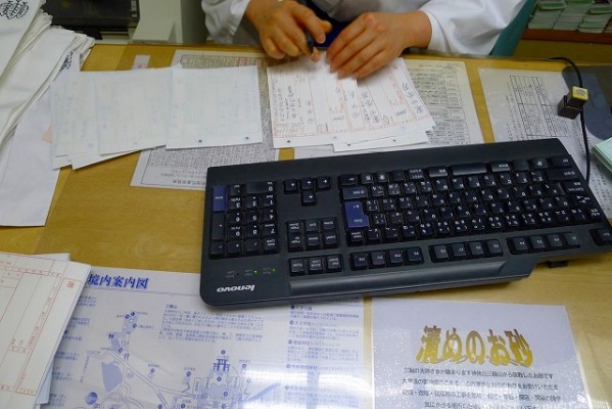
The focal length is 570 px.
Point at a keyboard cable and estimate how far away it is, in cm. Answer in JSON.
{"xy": [581, 118], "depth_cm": 70.5}
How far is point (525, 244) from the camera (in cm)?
58.3
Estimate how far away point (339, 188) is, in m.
0.621
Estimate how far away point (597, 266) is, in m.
0.601
